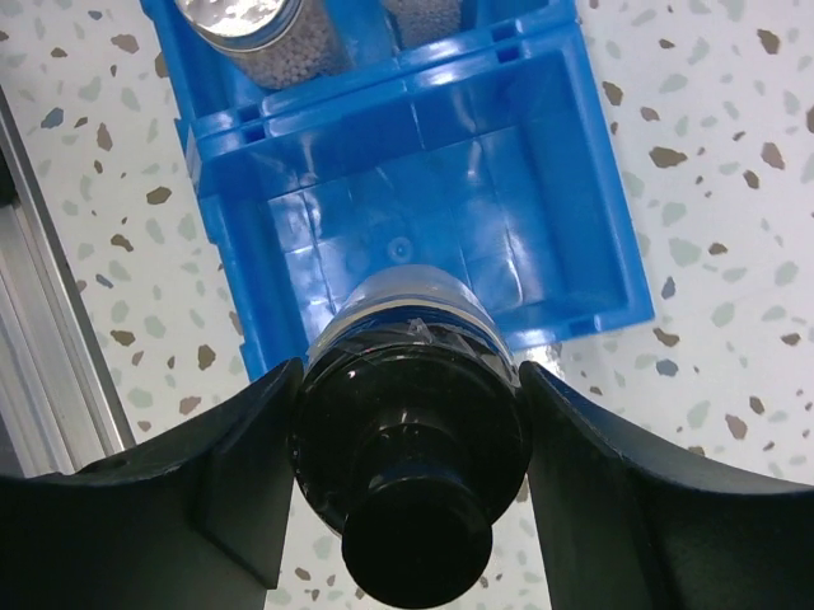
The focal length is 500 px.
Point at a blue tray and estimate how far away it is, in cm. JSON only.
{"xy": [455, 155], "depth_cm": 35.7}
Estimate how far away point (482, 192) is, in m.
0.358
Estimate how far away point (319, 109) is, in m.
0.255
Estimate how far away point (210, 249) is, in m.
0.379
